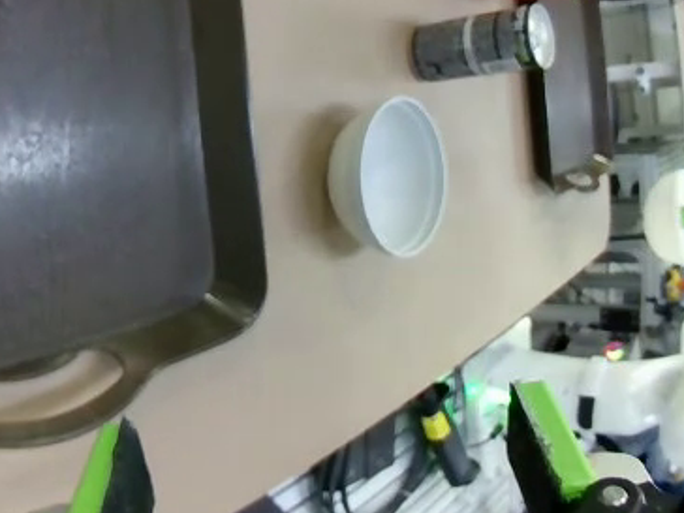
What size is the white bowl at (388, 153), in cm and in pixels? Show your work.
Actual size ≈ 10.6 cm
Edges: (387, 102), (387, 250)
Size in pixels = 250 - 102 = 148 px
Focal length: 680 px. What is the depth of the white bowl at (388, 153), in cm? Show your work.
Distance from the camera = focal length * actual size / size in pixels = 680 * 10.6 / 148 = 48.7 cm
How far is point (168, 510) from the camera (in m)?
0.373
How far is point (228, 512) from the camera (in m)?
0.406
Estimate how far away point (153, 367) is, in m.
0.345
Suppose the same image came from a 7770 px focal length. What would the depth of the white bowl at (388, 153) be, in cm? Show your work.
Distance from the camera = focal length * actual size / size in pixels = 7770 * 10.6 / 148 = 556.5 cm
